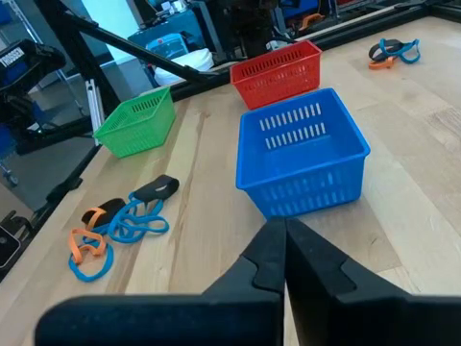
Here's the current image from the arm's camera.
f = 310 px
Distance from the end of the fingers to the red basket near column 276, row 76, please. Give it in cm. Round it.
Around 43 cm, I'd say.
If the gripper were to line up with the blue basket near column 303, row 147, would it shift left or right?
From what I can see, right.
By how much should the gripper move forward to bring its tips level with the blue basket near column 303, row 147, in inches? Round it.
Estimated 11 in.
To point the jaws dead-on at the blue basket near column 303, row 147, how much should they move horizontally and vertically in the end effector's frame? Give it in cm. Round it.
Go 5 cm to the right and 5 cm down.
